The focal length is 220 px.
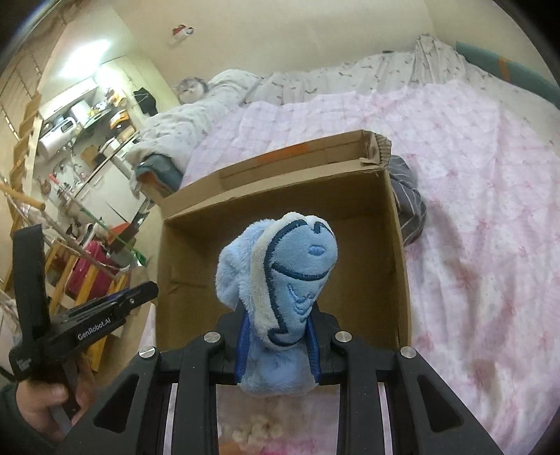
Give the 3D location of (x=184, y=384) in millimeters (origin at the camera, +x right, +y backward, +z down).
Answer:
(-29, -52, 44)

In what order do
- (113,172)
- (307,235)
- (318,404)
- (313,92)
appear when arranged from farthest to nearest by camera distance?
1. (113,172)
2. (313,92)
3. (318,404)
4. (307,235)

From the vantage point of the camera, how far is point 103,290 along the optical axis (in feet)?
3.990

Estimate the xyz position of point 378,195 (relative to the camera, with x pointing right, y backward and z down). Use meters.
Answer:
(0.105, -0.205, -0.050)

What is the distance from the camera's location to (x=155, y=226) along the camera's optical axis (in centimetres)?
189.5

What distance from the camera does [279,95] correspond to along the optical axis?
0.780m

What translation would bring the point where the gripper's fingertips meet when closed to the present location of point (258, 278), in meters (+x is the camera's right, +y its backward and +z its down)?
(-0.010, 0.039, -0.022)

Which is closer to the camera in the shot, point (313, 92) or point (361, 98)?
point (361, 98)

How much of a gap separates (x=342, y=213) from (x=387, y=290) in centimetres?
10.9

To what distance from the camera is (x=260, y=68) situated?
1163 millimetres

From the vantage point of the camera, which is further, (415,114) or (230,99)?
(230,99)

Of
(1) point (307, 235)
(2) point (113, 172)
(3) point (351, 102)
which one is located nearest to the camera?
(1) point (307, 235)

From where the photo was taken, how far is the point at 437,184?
28.2 centimetres

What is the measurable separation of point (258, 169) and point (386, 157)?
10.32 inches

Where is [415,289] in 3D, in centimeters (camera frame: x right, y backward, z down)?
(17.4, -23.0, 6.0)

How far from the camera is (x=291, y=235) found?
3.42 inches

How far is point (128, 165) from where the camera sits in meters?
2.177

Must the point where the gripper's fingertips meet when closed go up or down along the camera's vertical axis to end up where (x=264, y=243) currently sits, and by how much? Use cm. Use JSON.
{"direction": "up", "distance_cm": 3.6}

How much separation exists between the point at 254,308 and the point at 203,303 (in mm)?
260

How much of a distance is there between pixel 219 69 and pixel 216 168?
1273 millimetres

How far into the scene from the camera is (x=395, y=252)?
162mm

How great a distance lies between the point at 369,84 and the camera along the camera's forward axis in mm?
662

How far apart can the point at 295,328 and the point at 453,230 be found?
28.0 cm

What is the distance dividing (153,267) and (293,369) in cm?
168.6

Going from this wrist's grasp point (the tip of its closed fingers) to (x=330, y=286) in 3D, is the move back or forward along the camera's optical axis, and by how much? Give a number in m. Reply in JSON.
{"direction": "forward", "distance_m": 0.131}

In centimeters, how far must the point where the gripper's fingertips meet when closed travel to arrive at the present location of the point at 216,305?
22.6

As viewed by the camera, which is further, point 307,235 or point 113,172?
point 113,172
